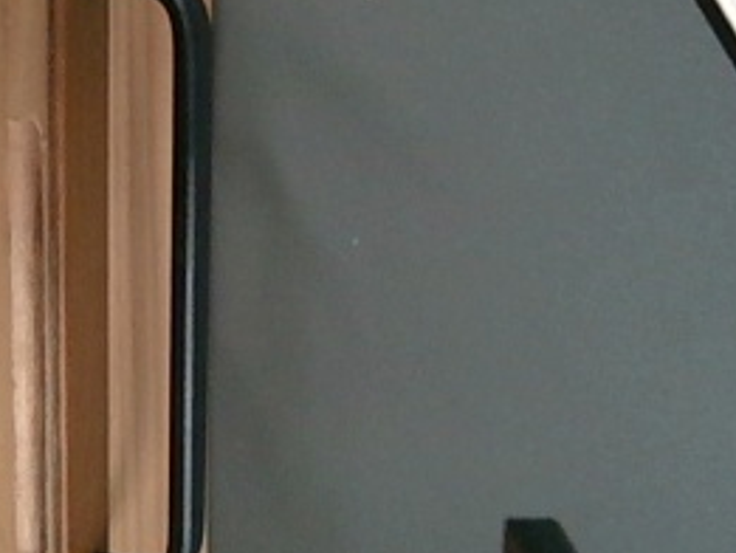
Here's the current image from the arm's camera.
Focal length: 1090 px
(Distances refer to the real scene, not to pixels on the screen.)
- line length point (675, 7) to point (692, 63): 0.8 inches.
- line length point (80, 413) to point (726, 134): 9.1 inches.
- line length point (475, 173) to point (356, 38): 2.5 inches.
